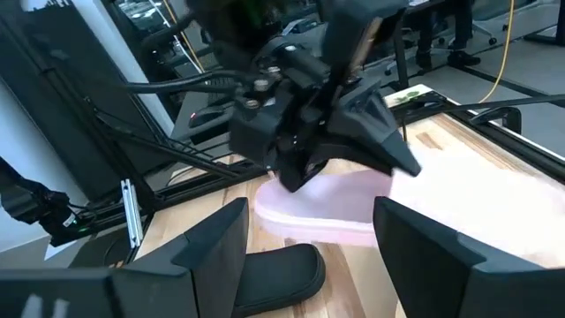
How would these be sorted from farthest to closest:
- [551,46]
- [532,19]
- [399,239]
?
[532,19], [551,46], [399,239]

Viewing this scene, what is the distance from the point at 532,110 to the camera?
1.960 meters

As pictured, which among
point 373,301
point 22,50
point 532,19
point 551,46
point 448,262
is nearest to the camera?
point 448,262

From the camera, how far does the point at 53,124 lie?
2570 mm

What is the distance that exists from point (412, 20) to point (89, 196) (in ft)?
12.106

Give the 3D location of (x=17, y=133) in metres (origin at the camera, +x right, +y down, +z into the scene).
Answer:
(-2.345, -0.224, 2.448)

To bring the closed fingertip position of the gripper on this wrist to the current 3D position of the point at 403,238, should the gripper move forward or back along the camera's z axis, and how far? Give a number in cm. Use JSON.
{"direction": "back", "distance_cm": 2.6}

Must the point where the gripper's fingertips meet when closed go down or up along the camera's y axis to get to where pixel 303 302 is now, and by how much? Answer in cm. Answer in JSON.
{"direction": "down", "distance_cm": 17.1}

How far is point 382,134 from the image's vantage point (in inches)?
8.65

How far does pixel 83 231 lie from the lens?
714mm

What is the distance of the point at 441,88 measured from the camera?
2.665 metres

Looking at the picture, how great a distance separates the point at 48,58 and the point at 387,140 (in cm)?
61.9

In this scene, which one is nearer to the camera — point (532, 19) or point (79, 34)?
point (79, 34)

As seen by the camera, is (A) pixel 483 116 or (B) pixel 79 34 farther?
(B) pixel 79 34

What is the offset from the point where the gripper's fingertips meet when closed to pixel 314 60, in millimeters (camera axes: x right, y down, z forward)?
(9, -90, 96)

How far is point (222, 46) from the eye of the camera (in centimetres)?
20.8

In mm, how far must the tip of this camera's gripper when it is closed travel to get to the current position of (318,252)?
313

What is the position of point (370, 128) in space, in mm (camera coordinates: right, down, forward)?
(64, -24, 221)

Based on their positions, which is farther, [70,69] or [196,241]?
[70,69]

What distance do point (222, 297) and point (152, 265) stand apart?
25 millimetres

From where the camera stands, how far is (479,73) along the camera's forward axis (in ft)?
8.730

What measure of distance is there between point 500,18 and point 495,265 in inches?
181.13

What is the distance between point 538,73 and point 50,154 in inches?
171.25

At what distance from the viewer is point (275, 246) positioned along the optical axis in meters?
0.479

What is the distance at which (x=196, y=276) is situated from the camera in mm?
57

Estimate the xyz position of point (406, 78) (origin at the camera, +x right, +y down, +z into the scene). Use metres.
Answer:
(1.122, -0.767, 2.673)
